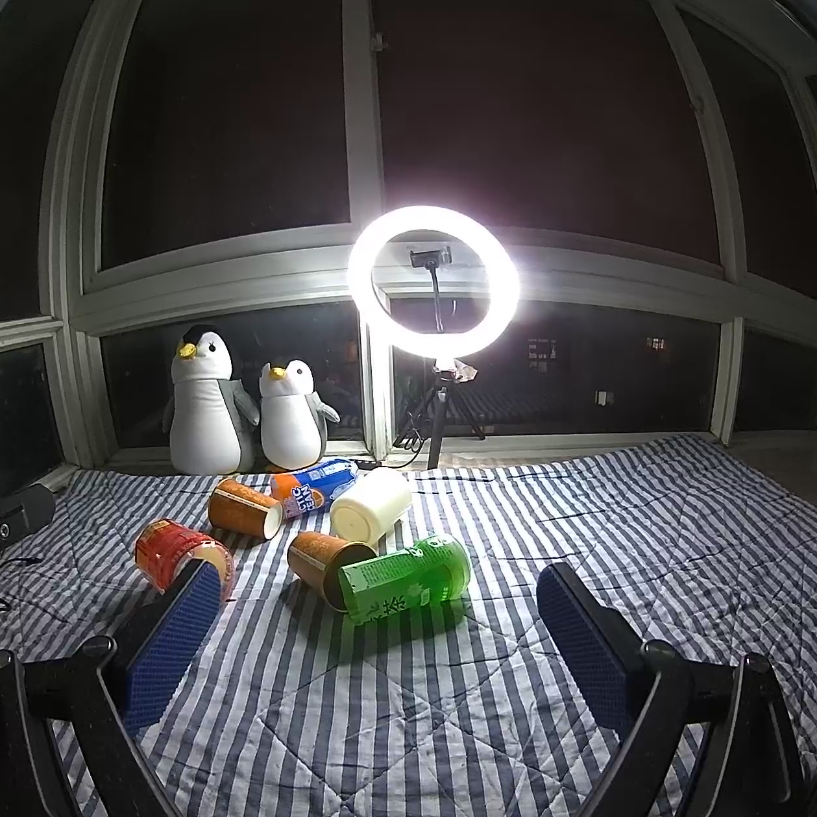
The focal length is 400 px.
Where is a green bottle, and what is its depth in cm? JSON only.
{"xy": [407, 577], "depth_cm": 36.5}
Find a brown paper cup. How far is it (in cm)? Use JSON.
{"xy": [322, 559], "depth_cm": 38.1}
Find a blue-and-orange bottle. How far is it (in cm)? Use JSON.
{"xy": [313, 488], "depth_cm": 57.6}
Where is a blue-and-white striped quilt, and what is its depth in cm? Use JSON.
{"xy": [602, 518], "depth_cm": 51.7}
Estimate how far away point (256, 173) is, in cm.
65.7
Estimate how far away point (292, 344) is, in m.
0.812
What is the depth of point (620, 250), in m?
0.683
